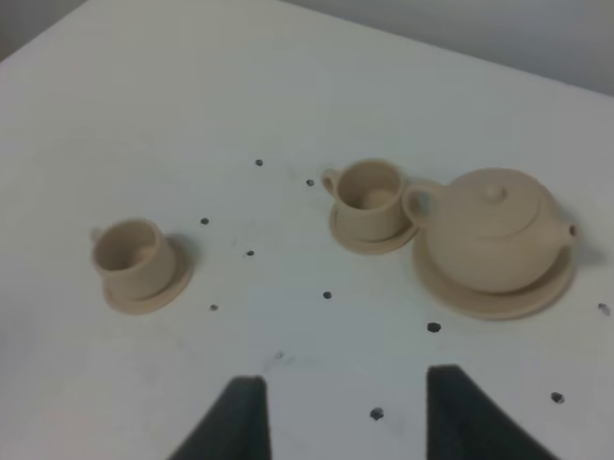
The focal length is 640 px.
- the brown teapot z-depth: 39.8 cm
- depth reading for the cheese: no cheese visible
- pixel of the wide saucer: (486,303)
